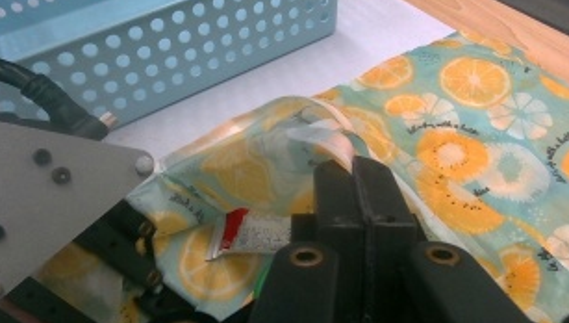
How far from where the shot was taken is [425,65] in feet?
1.022

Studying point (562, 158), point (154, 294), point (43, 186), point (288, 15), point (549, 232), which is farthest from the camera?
point (288, 15)

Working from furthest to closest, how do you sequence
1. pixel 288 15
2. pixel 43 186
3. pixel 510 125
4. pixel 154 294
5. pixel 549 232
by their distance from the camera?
pixel 288 15
pixel 510 125
pixel 549 232
pixel 154 294
pixel 43 186

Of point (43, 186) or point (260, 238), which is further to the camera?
point (260, 238)

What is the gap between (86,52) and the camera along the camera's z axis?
0.853ft

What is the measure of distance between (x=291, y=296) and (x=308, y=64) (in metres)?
0.300

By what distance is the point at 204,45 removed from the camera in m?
0.302

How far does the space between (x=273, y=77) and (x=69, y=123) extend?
0.665ft

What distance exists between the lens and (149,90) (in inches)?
11.96

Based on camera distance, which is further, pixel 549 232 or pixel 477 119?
pixel 477 119

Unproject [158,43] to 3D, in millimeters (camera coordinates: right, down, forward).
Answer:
(-85, -80, 282)

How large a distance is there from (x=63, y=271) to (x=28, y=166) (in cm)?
8.3

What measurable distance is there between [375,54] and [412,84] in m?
0.055

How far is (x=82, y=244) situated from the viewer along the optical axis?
181 mm

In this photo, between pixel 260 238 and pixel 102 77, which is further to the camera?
pixel 102 77

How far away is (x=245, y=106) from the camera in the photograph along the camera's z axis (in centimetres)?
31.7

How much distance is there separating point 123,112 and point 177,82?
0.045 metres

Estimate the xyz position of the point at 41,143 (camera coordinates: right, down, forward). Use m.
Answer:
(-0.075, -0.005, 0.130)

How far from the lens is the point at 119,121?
1.017ft

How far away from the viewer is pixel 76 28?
0.408m

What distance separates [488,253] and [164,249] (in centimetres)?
18.6

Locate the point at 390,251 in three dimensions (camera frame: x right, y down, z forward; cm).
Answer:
(2.1, 1.8, 7.7)

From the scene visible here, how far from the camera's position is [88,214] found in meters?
0.139
